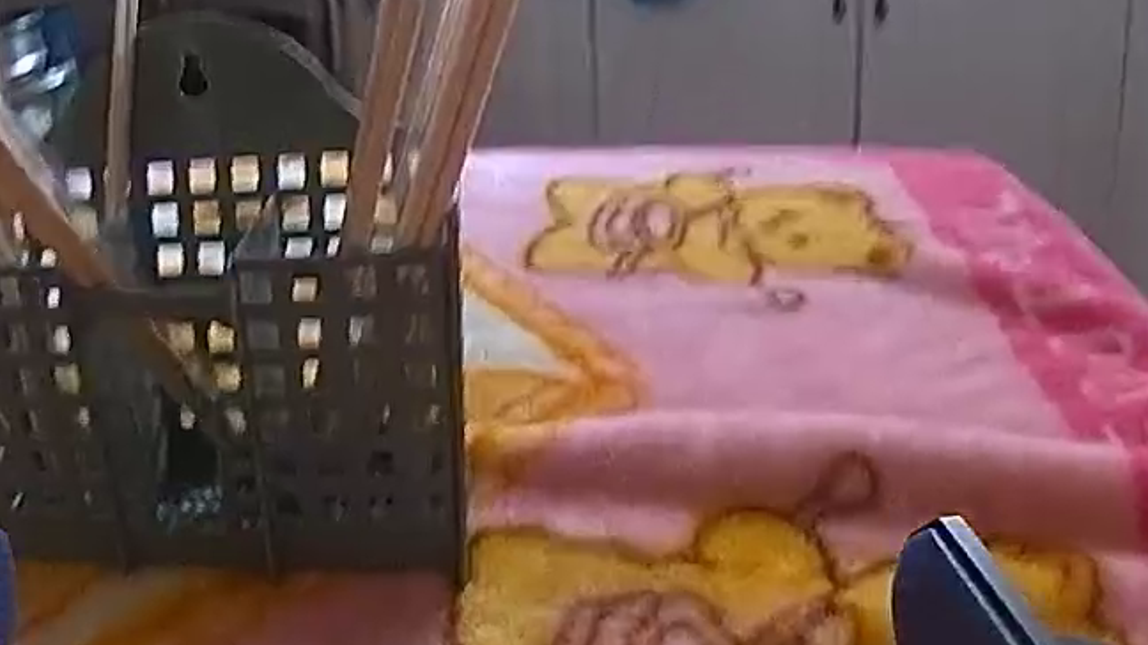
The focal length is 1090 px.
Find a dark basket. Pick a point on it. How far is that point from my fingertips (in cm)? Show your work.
Where the fingertips would meet: pixel (462, 527), depth ~ 12.9 cm
Dark basket: pixel (321, 449), depth ~ 30.9 cm
Ahead = object depth - fingertip depth = 30.9 - 12.9 = 18.0 cm
Right of the fingertips ~ -3.9 cm
Down from the fingertips ~ 2.8 cm
Straight-line distance = sqrt(ahead**2 + right**2 + down**2) = sqrt(18.0**2 + (-3.9)**2 + 2.8**2) = 18.6 cm
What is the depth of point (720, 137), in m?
1.627
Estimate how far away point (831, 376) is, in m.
0.421
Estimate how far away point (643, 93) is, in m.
1.644
